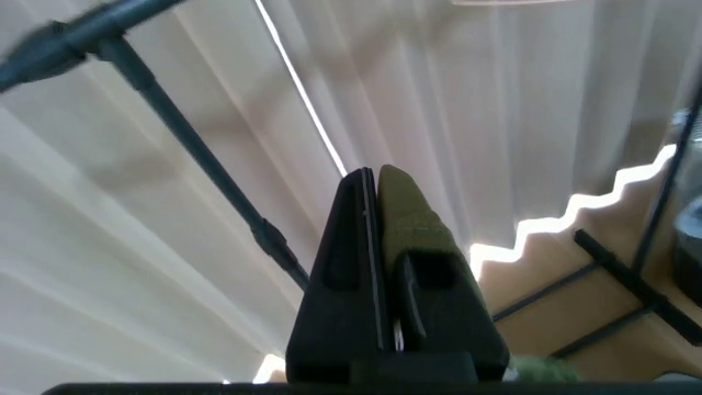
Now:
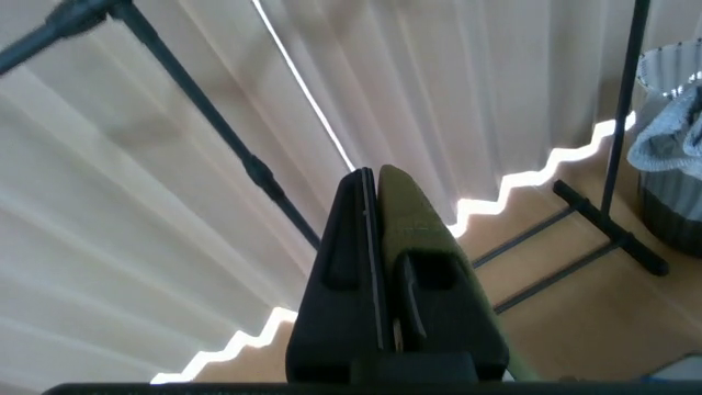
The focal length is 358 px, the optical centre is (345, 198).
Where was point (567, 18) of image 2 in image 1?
[604, 63]
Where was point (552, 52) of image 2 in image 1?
[585, 97]
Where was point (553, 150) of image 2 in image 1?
[573, 196]
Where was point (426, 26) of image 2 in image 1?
[457, 67]
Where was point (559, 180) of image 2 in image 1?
[581, 229]
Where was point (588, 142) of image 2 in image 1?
[610, 189]
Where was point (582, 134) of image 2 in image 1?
[606, 181]
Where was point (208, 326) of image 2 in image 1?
[193, 374]
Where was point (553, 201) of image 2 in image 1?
[575, 252]
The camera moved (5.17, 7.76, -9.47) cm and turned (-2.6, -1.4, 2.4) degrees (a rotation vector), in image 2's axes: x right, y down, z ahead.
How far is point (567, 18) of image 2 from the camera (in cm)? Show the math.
In image 1: (604, 63)
Lens distortion: small
With the camera's turn undone = (604, 63) rotated by (2.6, 1.4, -2.4) degrees = (616, 30)
Parallax in x = 616 - 567 = 49 px
Pixels from centre = 616 - 345 = 271 px
Depth = (focal length × move right - pixels from centre × move ahead) / parallax = (358 × 5.17 - 271 × (-9.47)) / 49 = (1850.86 - (-2566.37)) / 49 = 4417.23 / 49 = 90.1 cm
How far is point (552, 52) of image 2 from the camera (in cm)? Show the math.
In image 1: (585, 97)
Lens distortion: small
With the camera's turn undone = (585, 97) rotated by (2.6, 1.4, -2.4) degrees = (597, 67)
Parallax in x = 597 - 552 = 45 px
Pixels from centre = 597 - 345 = 252 px
Depth = (focal length × move right - pixels from centre × move ahead) / parallax = (358 × 5.17 - 252 × (-9.47)) / 45 = (1850.86 - (-2386.44)) / 45 = 4237.3 / 45 = 94.2 cm
